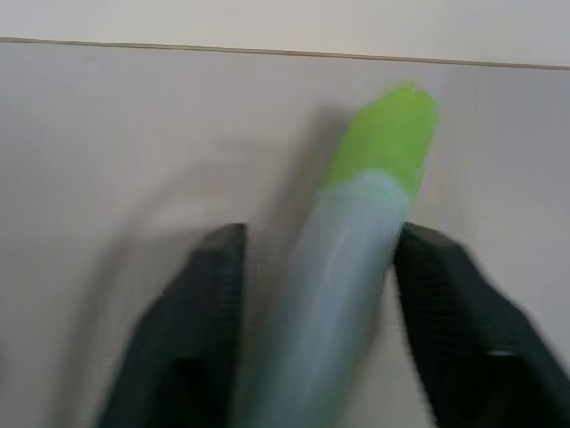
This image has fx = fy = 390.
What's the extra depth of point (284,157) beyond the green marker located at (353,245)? 3.2 cm more distance.
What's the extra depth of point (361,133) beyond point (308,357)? 2.8 cm more distance.
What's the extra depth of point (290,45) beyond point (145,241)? 3.7 cm more distance.
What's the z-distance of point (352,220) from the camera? I'd estimate 8.8 cm.
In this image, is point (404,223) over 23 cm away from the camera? no
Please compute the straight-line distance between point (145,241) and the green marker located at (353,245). Approximately 5.4 cm.
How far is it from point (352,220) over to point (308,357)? That's roughly 3.1 cm.
